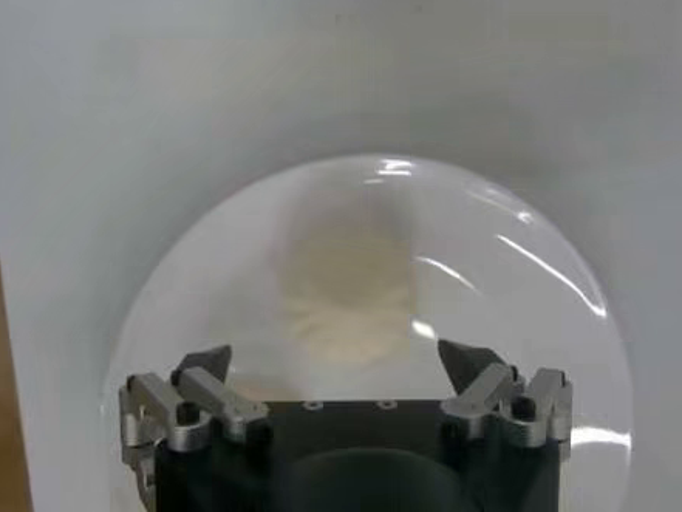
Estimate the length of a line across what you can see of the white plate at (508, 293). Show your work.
Real span ~ 29.4 cm
Opposite edges: (121, 333), (619, 333)
Span in pixels = 619 - 121 = 498 px
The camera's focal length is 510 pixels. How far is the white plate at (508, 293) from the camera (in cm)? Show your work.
Depth = focal length * real span / span in pixels = 510 * 29.4 / 498 = 30.1 cm
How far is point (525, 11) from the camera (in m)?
0.319
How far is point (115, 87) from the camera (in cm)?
30.5
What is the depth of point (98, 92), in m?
0.304
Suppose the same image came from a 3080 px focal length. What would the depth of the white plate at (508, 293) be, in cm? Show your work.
Depth = focal length * real span / span in pixels = 3080 * 29.4 / 498 = 181.8 cm
